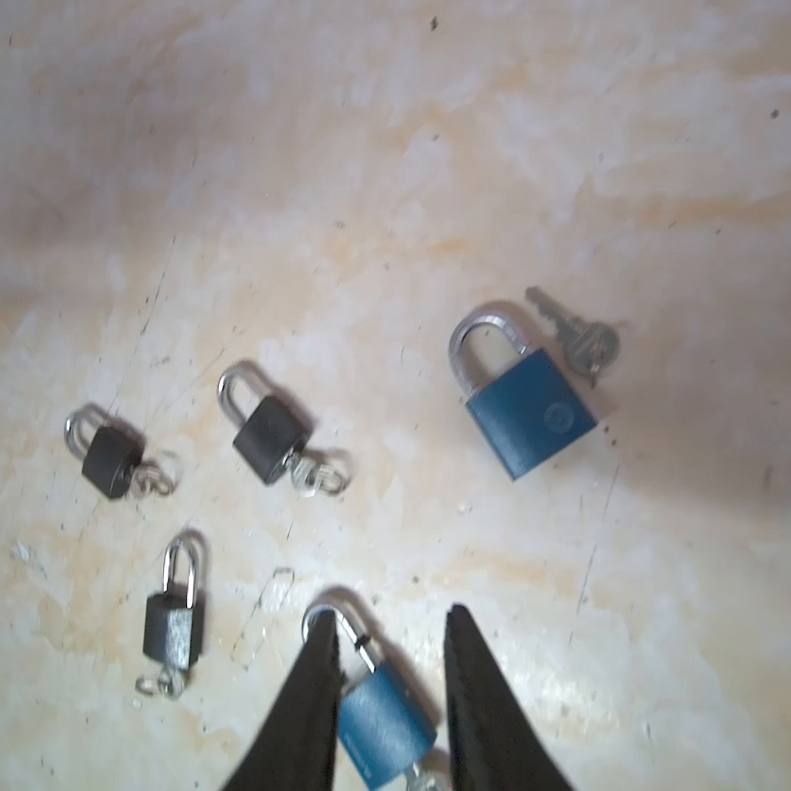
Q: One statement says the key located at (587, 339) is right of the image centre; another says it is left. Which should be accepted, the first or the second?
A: the first
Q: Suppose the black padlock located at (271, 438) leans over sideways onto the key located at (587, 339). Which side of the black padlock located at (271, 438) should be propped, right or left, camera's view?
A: right
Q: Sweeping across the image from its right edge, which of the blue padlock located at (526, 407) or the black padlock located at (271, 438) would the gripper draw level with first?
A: the blue padlock
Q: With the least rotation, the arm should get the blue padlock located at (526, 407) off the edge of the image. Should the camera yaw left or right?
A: left
